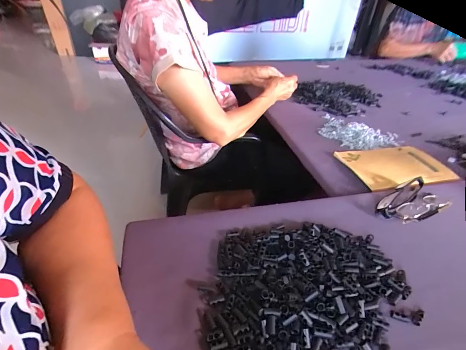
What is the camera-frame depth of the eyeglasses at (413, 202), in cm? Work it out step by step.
Edges: (375, 212), (450, 202)
Actual size across the view ≈ 12.8 cm
Size in pixels = √((450 - 375)² + (212 - 202)²) = 76 px
Focal length ≈ 270 px
Distance = focal length × actual size / size in pixels = 270 × 12.8 / 76 = 45.5 cm
